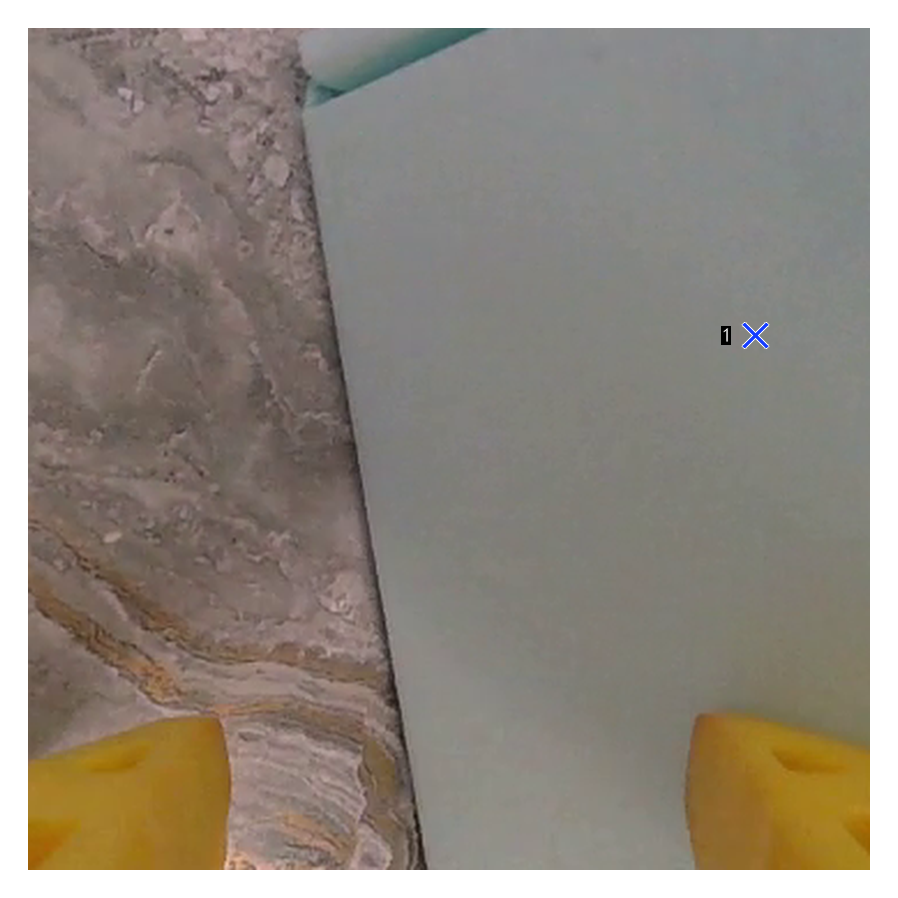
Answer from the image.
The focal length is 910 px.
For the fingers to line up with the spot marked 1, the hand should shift 1.1 inches to the right.
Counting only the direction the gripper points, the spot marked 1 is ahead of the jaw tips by 0.5 inches.
